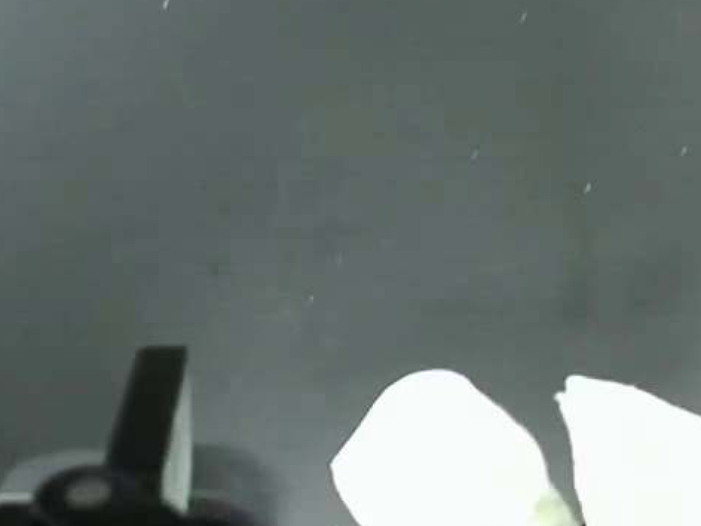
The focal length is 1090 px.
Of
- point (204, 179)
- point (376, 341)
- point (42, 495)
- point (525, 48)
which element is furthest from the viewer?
point (376, 341)

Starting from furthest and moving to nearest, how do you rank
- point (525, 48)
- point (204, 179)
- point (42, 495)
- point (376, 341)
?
point (376, 341) → point (204, 179) → point (525, 48) → point (42, 495)

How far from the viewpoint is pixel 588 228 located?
54.4 cm

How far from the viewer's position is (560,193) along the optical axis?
1.749 feet

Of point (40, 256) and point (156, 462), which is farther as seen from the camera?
point (40, 256)

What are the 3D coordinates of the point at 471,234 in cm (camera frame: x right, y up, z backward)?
(6.0, 1.4, -54.8)

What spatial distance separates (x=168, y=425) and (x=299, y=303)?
44.7 cm

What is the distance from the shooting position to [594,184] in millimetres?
529

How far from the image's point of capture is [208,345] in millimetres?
596

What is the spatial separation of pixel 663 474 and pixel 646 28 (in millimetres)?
205

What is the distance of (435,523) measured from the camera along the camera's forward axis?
394 mm

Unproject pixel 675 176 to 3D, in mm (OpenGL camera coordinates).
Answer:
(153, 41, -526)

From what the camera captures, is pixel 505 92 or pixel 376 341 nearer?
pixel 505 92

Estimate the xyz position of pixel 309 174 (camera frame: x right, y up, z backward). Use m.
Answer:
(-0.020, 0.043, -0.530)

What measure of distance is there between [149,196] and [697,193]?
0.27 metres

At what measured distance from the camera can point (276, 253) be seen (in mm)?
558

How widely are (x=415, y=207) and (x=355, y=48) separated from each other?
0.292 ft

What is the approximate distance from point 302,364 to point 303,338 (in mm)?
19

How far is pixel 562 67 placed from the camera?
49.5 cm

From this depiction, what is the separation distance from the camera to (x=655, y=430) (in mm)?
385

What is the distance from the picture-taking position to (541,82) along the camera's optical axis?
499 mm

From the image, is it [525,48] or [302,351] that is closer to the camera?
[525,48]

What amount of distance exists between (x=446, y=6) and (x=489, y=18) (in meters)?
0.02
